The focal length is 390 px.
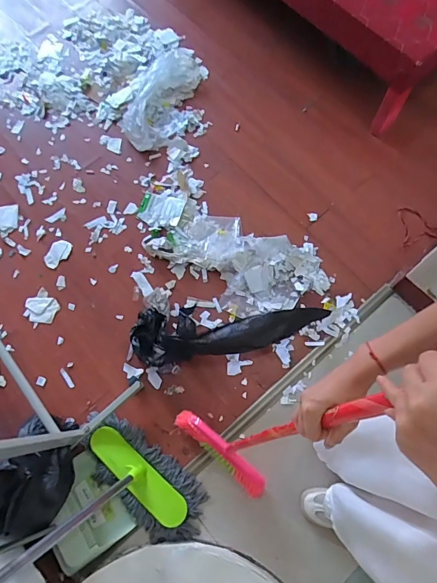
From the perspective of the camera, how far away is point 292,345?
128.2cm

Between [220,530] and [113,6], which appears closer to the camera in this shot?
[220,530]

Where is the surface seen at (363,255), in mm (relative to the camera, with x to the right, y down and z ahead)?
(513, -126, 1382)

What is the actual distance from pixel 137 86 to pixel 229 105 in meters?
0.375

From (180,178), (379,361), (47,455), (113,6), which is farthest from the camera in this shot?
(113,6)

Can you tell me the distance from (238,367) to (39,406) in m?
0.588

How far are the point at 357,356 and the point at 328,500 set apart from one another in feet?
2.542

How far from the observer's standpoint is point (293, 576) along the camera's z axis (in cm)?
108.0

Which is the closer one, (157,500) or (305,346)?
(157,500)

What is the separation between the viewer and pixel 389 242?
1.386 meters

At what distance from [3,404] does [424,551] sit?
4.019ft

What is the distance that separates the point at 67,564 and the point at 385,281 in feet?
4.208

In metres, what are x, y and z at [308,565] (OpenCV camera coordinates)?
(0.249, 0.759, 1.084)

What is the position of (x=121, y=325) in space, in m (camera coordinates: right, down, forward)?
(-0.330, 0.116, 1.326)

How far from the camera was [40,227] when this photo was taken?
1455 mm

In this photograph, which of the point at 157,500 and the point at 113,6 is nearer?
the point at 157,500

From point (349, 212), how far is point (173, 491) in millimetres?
1094

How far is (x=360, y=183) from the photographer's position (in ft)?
4.723

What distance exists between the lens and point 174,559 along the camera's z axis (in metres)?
1.046

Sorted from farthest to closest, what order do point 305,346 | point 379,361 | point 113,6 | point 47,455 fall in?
point 113,6 > point 305,346 > point 47,455 > point 379,361

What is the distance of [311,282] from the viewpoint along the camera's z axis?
133.9 centimetres

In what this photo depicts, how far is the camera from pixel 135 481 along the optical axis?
111.2 cm

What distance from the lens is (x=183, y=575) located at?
3.424 ft
